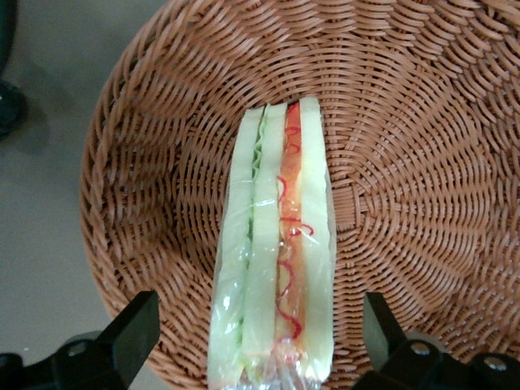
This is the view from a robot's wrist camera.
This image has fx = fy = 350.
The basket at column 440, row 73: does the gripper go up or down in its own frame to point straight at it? Up.
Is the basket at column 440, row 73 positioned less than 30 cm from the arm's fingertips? Yes.
